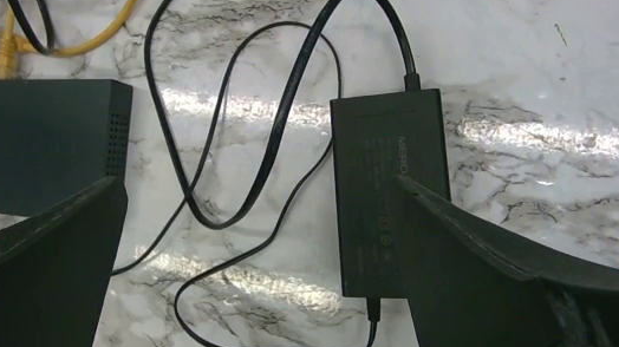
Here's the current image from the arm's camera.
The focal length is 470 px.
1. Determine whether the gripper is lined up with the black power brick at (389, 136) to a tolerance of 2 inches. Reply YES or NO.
NO
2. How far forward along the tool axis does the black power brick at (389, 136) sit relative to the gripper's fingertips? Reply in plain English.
Around 2.7 inches to go.
